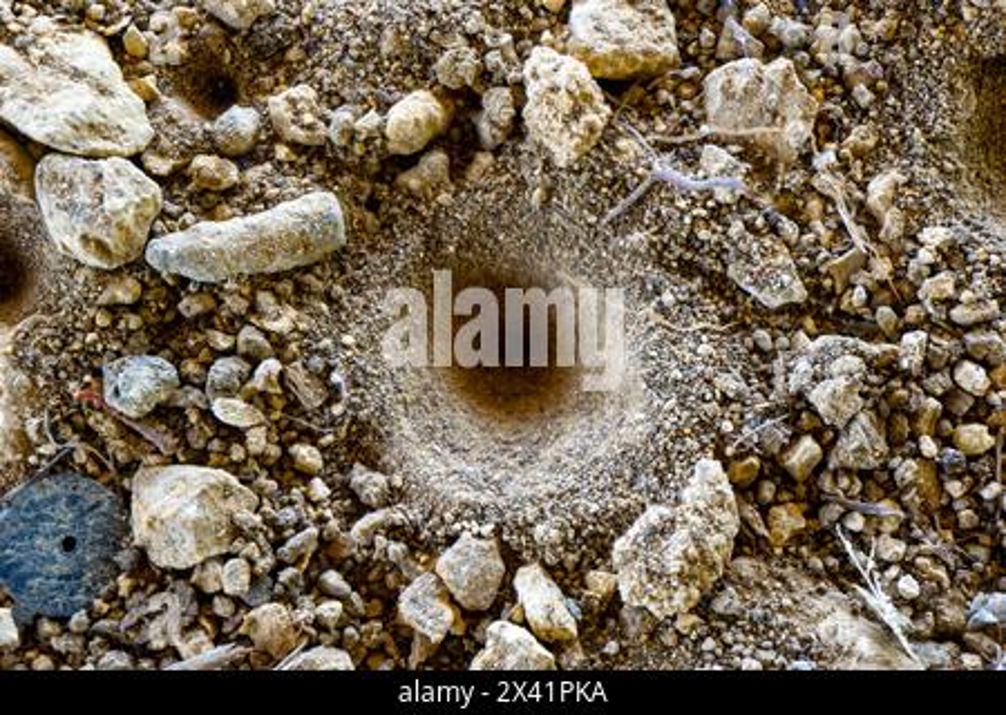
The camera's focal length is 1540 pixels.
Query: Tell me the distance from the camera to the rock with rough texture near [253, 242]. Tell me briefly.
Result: 7.6 inches.
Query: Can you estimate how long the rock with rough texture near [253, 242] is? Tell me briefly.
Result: 1.0 inches.
